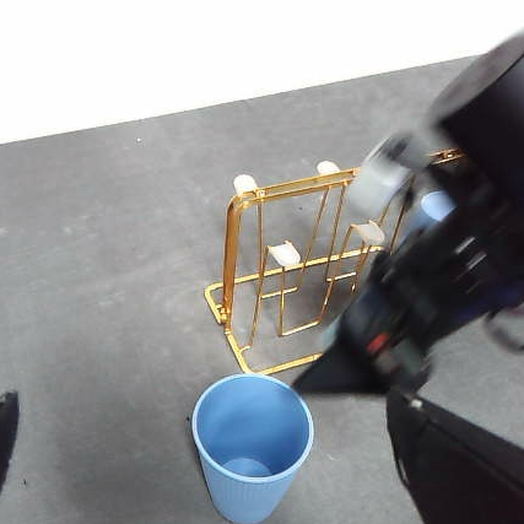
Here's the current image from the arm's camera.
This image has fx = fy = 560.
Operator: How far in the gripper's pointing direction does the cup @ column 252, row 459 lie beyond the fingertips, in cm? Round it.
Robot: approx. 28 cm
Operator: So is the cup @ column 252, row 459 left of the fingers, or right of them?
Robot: right
